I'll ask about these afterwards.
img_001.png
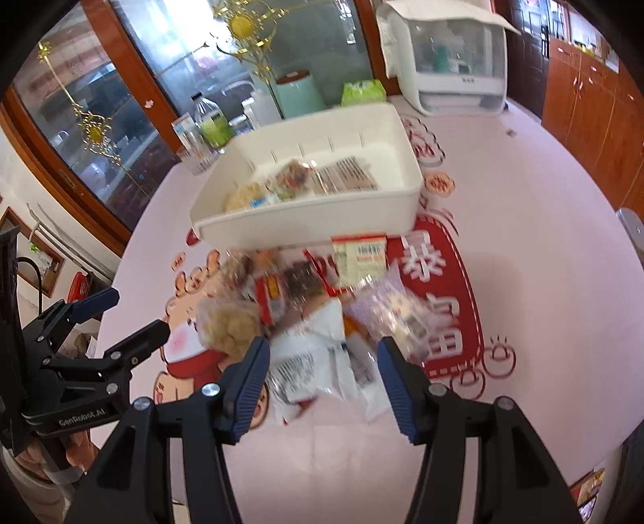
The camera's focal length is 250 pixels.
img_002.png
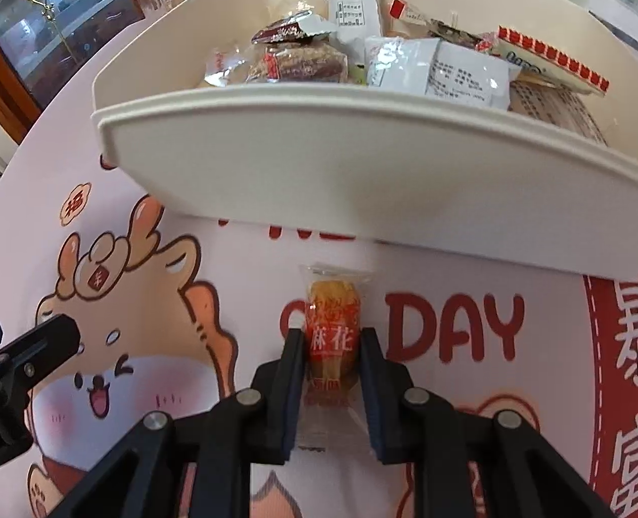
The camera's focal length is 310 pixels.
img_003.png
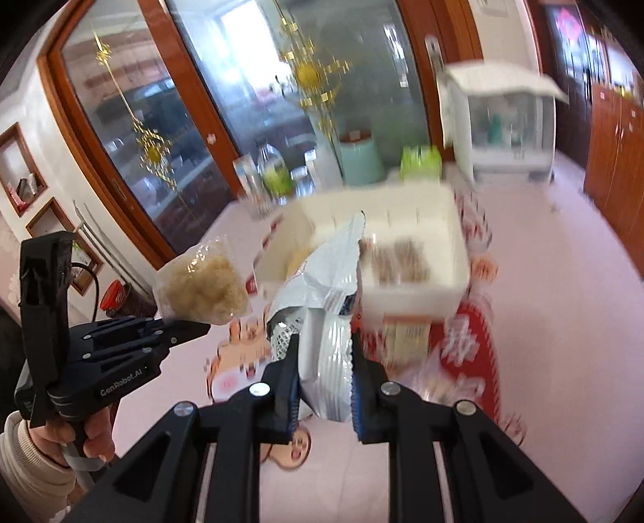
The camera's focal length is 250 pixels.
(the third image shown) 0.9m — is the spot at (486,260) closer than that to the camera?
yes
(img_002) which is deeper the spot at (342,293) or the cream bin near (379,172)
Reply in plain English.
The spot at (342,293) is the more distant one.
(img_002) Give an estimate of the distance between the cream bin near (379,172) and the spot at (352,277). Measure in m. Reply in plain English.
approx 0.058m
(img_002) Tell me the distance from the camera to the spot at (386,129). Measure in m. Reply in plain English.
Looks like 0.075m.
